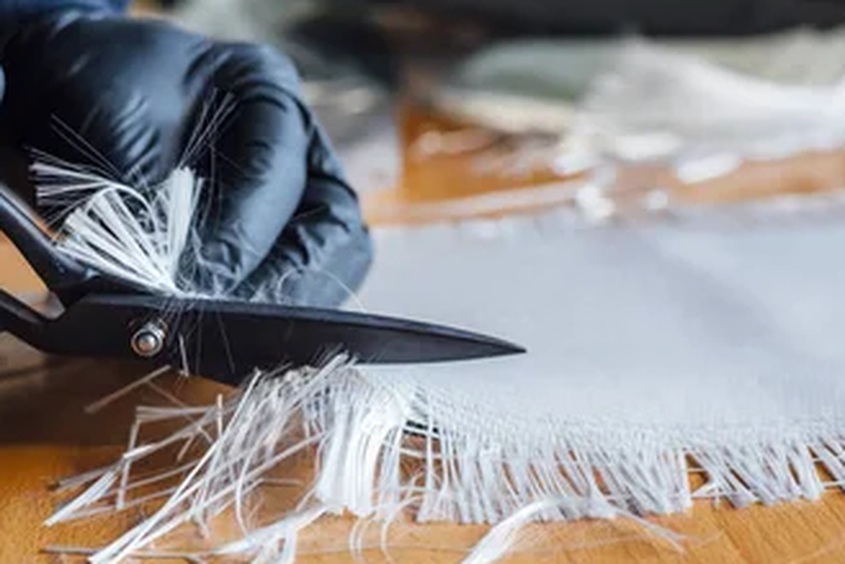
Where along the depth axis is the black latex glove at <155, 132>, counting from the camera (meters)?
approx. 0.618 m

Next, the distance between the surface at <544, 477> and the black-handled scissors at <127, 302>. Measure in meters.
approx. 0.128 m

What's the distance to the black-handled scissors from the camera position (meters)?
approx. 0.551 m

